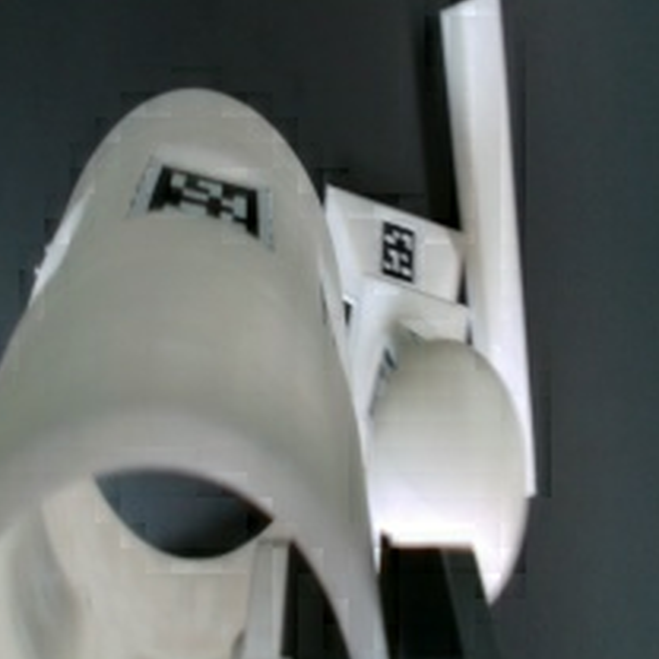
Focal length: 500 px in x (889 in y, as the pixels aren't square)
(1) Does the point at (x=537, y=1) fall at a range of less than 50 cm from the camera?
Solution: yep
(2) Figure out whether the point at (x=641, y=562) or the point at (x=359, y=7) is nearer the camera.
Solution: point at (x=359, y=7)
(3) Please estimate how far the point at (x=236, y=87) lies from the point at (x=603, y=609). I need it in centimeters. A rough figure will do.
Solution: 32
